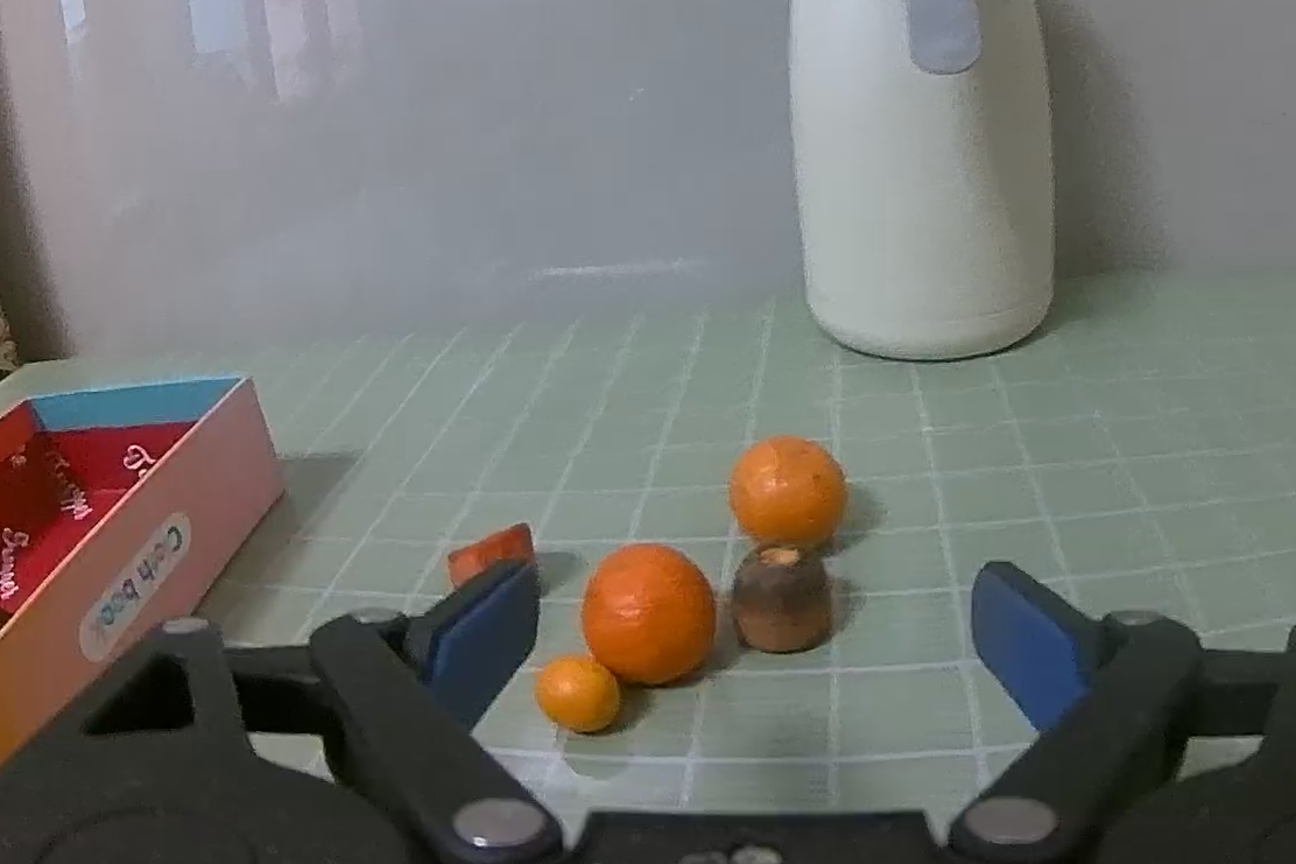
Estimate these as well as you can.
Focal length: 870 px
Quick check: the orange near <646, 615> wider than 2 centimeters?

yes

Which of these two is further from the camera: the orange near <646, 615>, the white thermos jug?

the white thermos jug

Can you estimate how far the orange near <646, 615> is from the box near <30, 541>? In centimeters, please. Round it.

34 centimeters

